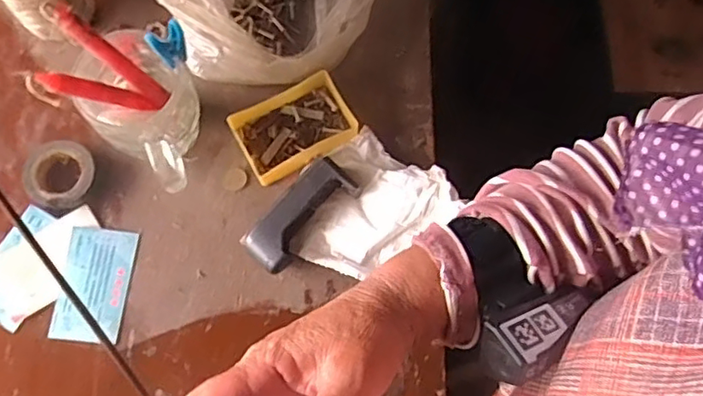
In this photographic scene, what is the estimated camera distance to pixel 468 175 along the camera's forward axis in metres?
1.32

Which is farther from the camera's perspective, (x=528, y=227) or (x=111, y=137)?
(x=111, y=137)

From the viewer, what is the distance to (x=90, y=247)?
0.47 m

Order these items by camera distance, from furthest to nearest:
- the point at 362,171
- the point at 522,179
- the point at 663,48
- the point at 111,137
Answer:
1. the point at 663,48
2. the point at 362,171
3. the point at 111,137
4. the point at 522,179

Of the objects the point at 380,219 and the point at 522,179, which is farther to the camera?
the point at 380,219

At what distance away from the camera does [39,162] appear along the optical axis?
475 mm

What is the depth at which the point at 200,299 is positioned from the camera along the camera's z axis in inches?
18.22

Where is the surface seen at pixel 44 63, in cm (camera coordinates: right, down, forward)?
(-27.4, -12.0, 51.8)

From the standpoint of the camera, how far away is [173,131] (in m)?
0.45

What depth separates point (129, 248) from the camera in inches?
18.66

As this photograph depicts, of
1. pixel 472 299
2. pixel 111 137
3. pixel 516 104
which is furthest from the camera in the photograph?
pixel 516 104

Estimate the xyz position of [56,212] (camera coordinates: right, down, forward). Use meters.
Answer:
(-0.241, 0.012, 0.475)

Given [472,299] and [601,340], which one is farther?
[472,299]

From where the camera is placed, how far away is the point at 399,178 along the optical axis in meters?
0.47

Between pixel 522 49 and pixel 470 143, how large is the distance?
0.847 ft

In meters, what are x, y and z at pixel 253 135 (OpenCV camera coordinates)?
(-0.084, -0.054, 0.499)

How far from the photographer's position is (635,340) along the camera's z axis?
252mm

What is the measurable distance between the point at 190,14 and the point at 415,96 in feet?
0.67

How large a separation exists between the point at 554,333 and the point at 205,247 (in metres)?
0.28

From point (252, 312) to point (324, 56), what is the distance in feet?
0.72

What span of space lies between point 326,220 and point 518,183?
17.2 cm

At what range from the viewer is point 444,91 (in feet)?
3.90

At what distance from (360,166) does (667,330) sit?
0.28 m
